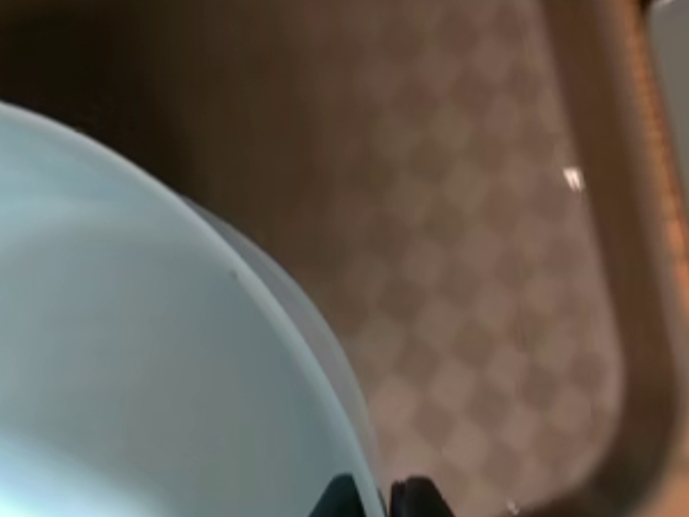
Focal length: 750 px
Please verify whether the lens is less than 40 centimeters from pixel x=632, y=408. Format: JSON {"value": true}
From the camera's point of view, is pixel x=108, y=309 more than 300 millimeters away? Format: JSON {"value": false}
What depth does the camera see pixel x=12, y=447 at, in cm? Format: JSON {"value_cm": 13.7}
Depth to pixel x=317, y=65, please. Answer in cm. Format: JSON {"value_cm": 20.0}
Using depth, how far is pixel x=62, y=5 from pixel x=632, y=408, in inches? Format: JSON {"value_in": 7.6}
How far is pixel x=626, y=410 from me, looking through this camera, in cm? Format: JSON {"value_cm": 22.0}
